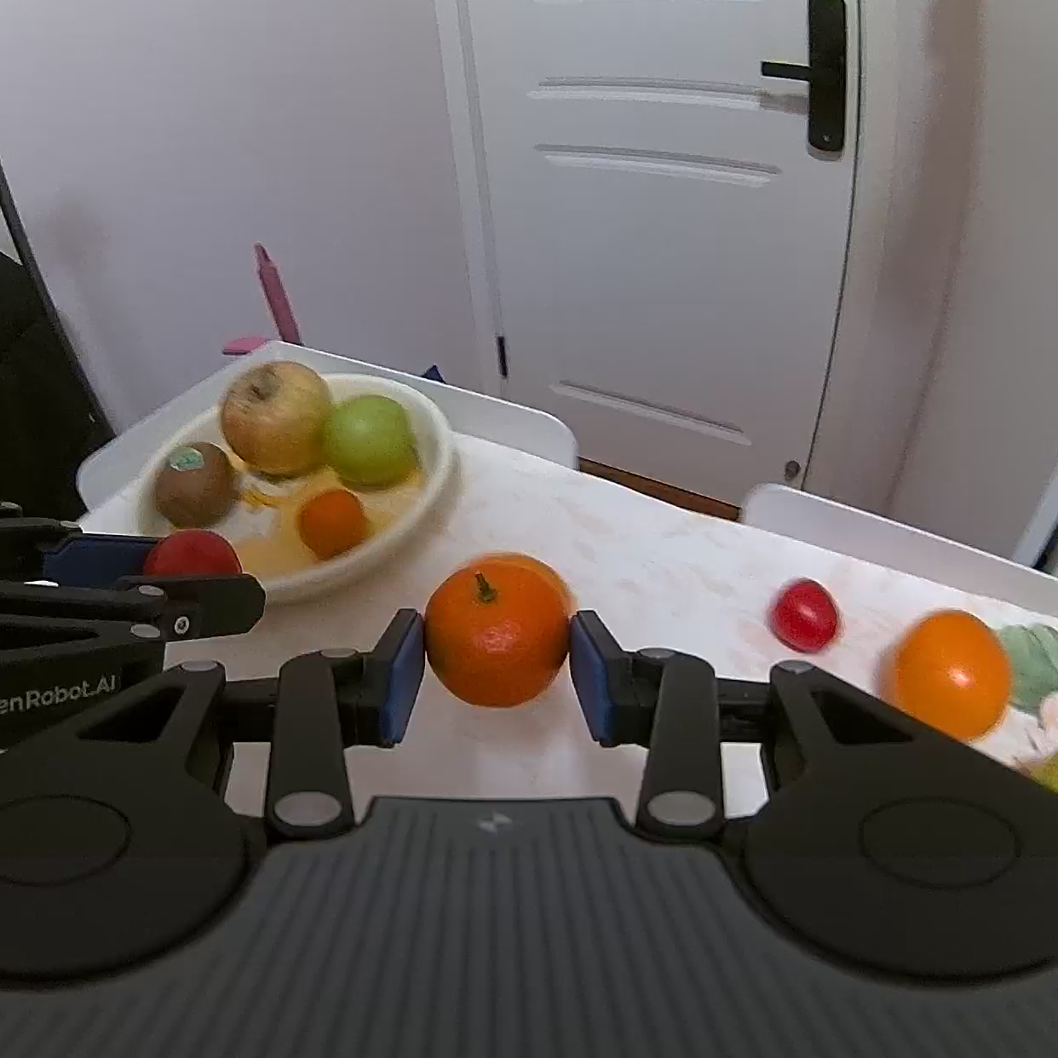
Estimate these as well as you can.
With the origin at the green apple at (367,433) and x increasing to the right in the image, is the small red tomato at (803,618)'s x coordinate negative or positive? Positive.
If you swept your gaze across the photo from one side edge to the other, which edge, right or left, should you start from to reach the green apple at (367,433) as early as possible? Left.
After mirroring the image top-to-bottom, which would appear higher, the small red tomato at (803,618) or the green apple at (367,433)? The small red tomato.
